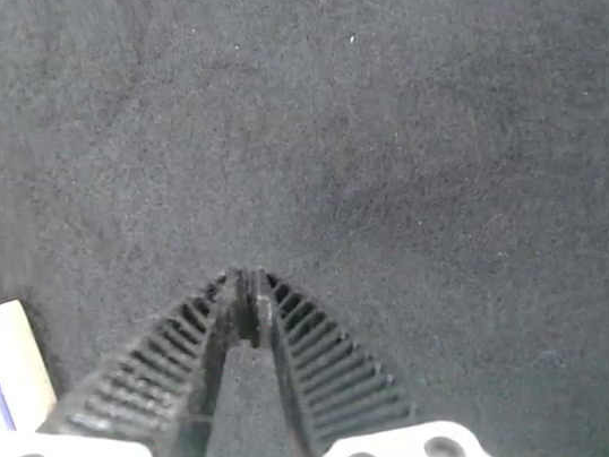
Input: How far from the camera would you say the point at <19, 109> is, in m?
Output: approximately 0.156m
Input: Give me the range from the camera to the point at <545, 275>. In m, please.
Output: approximately 0.154m
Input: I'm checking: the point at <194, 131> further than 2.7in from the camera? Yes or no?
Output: yes
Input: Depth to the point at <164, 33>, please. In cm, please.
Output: approximately 15.3cm
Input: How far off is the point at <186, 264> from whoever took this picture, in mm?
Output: approximately 157mm
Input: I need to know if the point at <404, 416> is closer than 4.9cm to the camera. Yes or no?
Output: no
